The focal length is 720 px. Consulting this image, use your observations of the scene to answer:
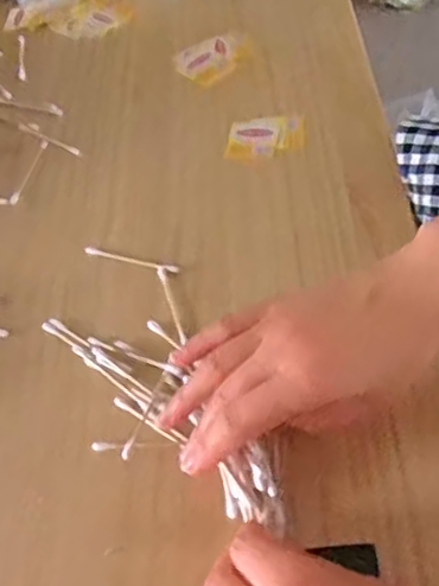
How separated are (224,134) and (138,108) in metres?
0.09

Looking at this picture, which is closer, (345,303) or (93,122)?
(345,303)

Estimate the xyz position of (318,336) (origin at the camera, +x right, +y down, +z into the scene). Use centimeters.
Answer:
(4.8, 2.1, 34.2)

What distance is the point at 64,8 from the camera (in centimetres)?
73.0

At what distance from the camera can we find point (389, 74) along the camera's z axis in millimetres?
1709

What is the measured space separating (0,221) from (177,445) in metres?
0.24

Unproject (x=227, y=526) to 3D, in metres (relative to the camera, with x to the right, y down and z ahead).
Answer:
(0.004, 0.119, 0.367)

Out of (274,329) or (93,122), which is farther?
(93,122)

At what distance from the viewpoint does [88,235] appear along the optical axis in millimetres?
524

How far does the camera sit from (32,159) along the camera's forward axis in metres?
0.59

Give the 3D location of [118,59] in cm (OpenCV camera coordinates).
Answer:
(-9.3, -21.6, 67.6)

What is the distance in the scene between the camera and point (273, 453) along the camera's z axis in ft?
1.23

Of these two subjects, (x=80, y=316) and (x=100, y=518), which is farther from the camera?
(x=80, y=316)

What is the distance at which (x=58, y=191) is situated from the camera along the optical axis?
560mm

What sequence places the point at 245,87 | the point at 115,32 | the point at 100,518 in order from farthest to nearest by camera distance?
the point at 115,32 → the point at 245,87 → the point at 100,518

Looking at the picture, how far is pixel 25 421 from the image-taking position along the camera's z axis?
43.3cm

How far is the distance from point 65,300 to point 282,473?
7.77 inches

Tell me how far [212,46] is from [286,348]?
0.41 m

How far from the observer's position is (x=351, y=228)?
0.50 metres

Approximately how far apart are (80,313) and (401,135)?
25.0 cm

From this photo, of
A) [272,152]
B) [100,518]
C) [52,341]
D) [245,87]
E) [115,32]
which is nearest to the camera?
[100,518]

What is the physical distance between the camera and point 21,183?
1.879ft

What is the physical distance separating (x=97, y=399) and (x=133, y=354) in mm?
35
